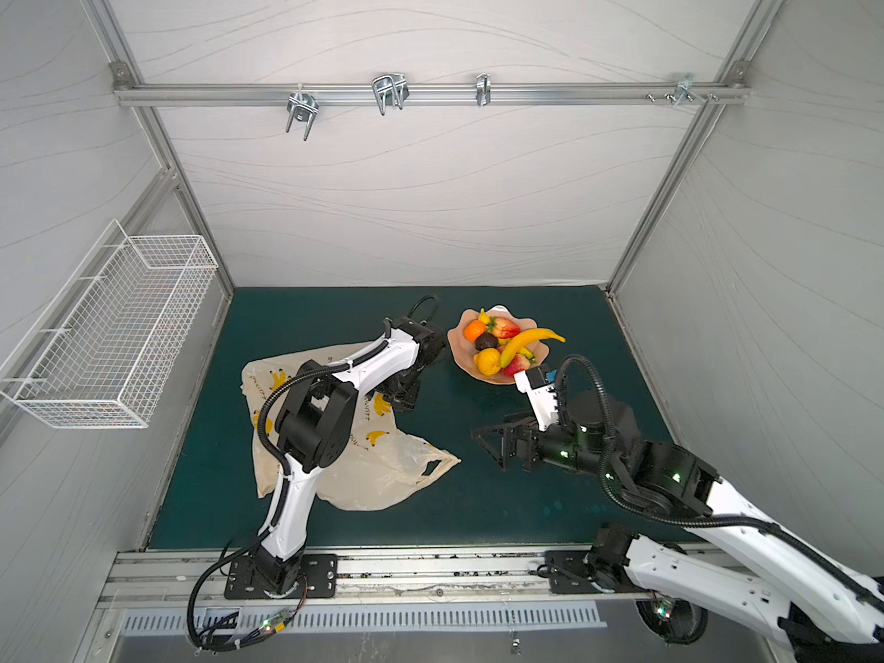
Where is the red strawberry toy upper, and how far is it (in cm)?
(504, 328), 104.1 cm
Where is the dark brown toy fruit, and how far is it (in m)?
(487, 340), 1.055 m
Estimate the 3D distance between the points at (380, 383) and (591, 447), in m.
0.305
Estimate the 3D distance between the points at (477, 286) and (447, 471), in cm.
62.5
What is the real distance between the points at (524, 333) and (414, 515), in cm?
50.9
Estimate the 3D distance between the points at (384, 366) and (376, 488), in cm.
35.5
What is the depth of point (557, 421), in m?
0.621
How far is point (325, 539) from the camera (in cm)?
81.5
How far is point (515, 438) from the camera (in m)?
0.580
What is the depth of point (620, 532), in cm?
67.4
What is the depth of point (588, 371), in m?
0.466
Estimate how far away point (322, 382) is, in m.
0.582
